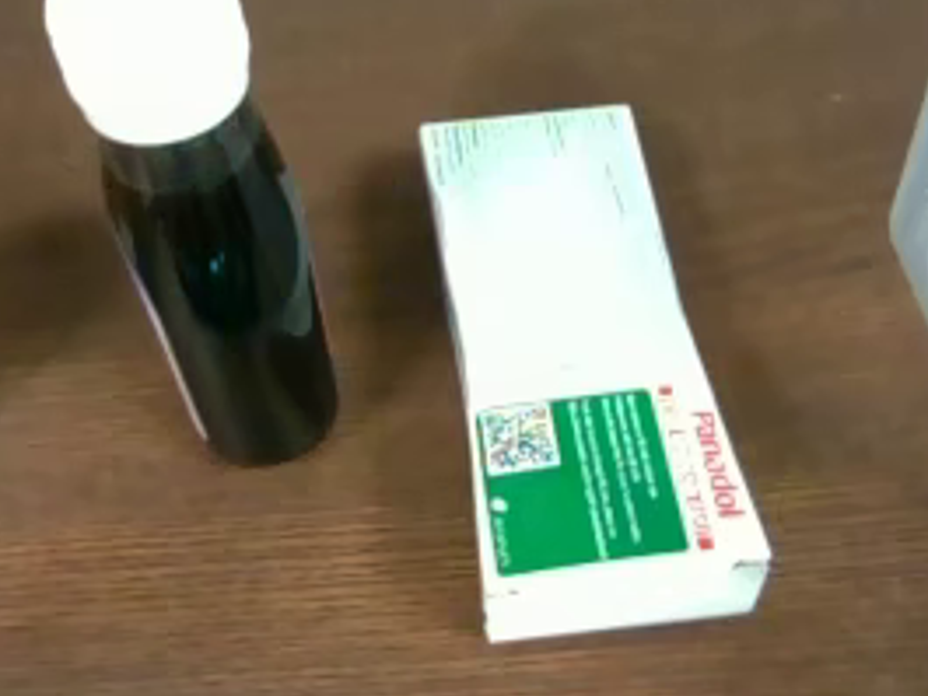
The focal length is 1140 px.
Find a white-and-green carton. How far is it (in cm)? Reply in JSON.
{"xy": [621, 533], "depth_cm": 20.2}
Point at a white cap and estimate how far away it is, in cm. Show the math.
Location: (138, 8)
Opposite edges: (60, 68), (239, 8)
Size in pixels = sqrt((239 - 60)^2 + (68 - 8)^2) = 189 px
True size ≈ 2.9 cm
Distance = focal length * true size / size in pixels = 1140 * 2.9 / 189 = 17.5 cm
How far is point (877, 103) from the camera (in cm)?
30.2
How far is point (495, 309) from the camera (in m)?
0.23
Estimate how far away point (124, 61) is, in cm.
17.3
